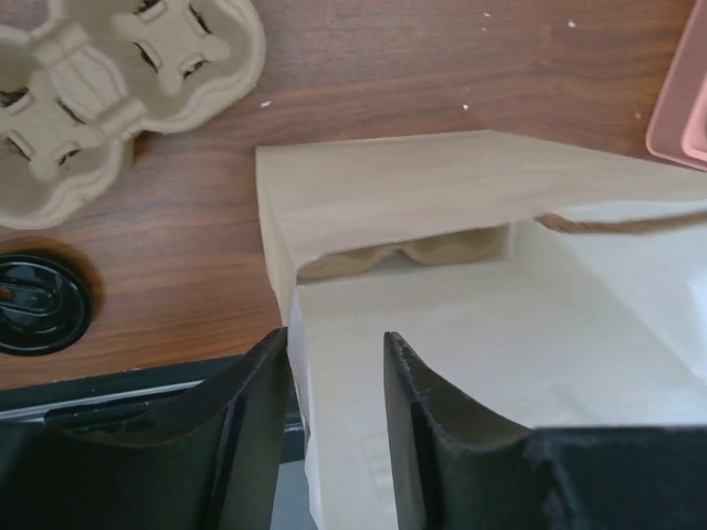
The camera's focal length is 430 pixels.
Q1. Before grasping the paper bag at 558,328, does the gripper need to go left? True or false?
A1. False.

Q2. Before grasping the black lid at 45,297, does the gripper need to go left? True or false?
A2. True.

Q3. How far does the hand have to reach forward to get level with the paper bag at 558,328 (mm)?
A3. Approx. 92 mm.

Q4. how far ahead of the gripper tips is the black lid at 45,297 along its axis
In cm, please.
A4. Approx. 13 cm.

